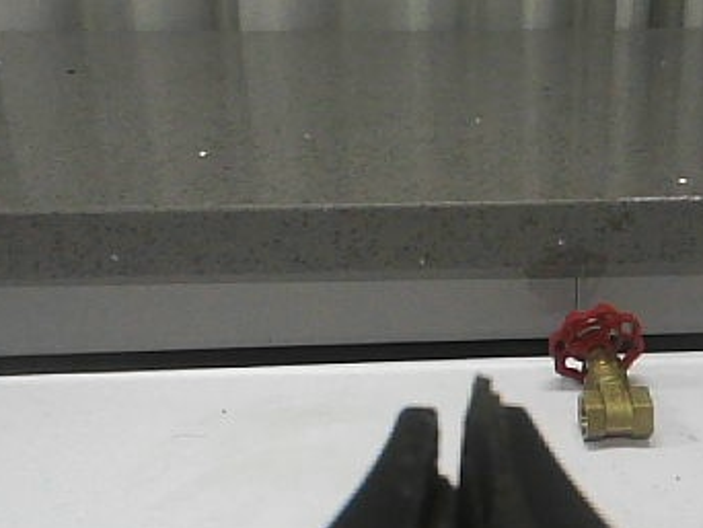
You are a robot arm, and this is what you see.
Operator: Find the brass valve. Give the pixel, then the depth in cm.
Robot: (x=605, y=379), 50 centimeters
